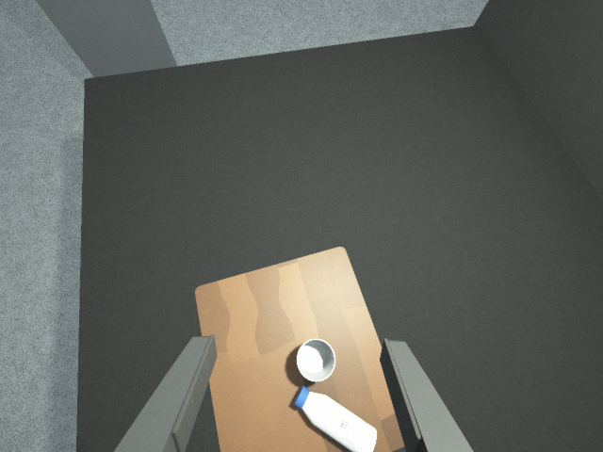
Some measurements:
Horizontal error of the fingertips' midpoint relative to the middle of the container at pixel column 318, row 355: 5.5 cm
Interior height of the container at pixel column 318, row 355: 5.7 cm
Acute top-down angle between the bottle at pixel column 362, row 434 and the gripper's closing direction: 30°
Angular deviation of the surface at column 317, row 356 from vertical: 90°
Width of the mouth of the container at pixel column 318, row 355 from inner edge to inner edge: 5.7 cm
